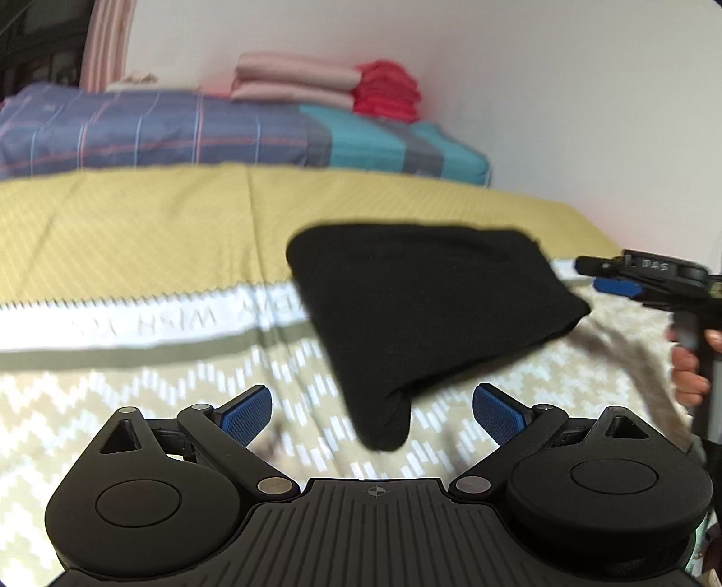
[request] Which would the camera see as farther away: point <187, 72> or the yellow-and-beige patterned bedspread at <136, 235>?
[reply] Point <187, 72> is farther.
[request] farther from camera: point <548, 539> or point <299, 67>?
[reply] Point <299, 67>, it's more distant.
[request] Tell me the distance from the viewpoint to point <654, 333>.
[reply] That's 38.5 cm.
[request] How far is point <358, 86> from where the picture was taken?
[reply] Roughly 119.5 cm.
[request] Find the distance between point <507, 512> and the camera.
[reply] The depth is 5.5 cm.
